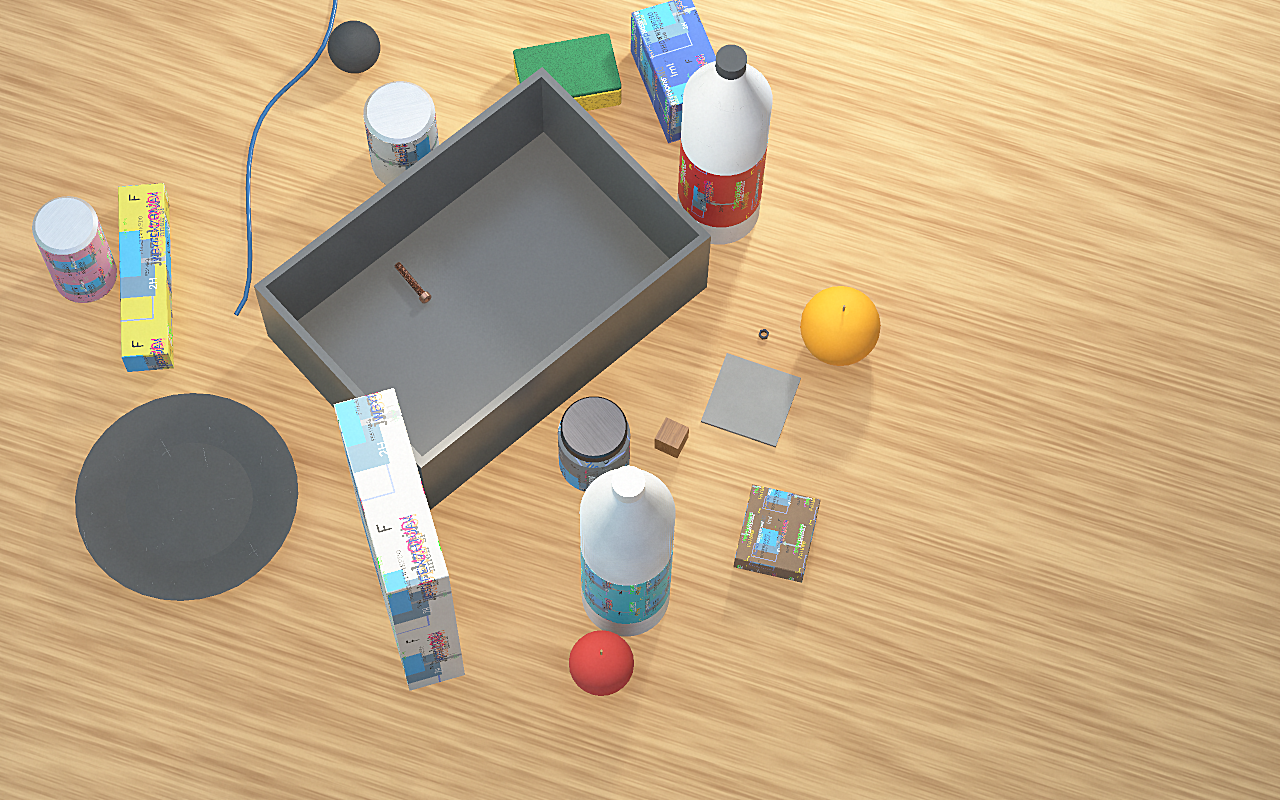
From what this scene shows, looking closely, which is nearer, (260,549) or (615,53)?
(260,549)

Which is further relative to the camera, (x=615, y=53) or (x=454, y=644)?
(x=615, y=53)

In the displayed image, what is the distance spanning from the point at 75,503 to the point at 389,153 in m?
0.480

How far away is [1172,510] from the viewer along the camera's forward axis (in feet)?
8.765

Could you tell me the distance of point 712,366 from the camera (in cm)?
272.7

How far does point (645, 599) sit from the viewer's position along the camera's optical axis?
2519 mm

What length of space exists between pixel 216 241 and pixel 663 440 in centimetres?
52.6

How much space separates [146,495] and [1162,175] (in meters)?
1.122

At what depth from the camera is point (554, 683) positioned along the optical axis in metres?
2.592

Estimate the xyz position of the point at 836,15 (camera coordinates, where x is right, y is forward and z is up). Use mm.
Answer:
(216, 2894, 422)

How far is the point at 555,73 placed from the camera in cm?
281.5

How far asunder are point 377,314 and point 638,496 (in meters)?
0.513

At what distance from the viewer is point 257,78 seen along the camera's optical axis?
2854 mm

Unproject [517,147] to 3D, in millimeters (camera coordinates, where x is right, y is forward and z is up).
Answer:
(-131, 2811, 269)

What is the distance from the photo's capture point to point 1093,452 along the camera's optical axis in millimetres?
2695

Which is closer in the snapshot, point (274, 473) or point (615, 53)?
point (274, 473)

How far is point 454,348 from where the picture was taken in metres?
2.728
